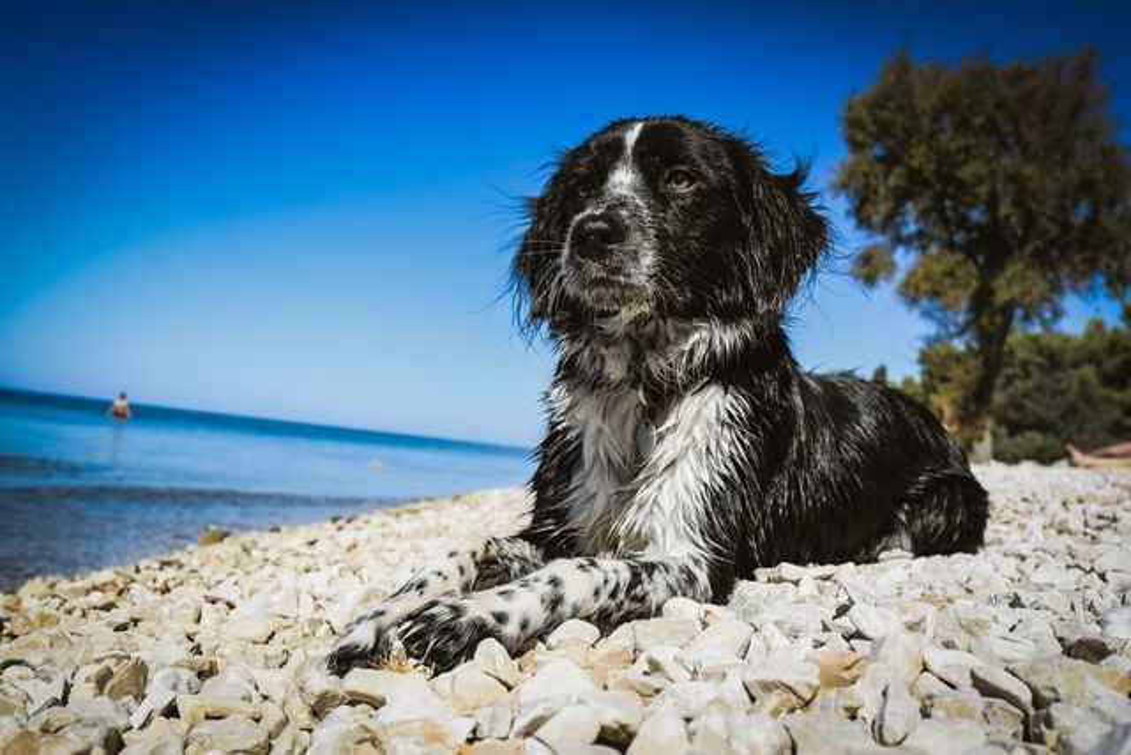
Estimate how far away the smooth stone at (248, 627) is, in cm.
66.1
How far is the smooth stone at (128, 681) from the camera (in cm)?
52.7
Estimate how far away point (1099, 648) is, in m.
0.495
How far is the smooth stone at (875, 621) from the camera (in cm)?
54.1
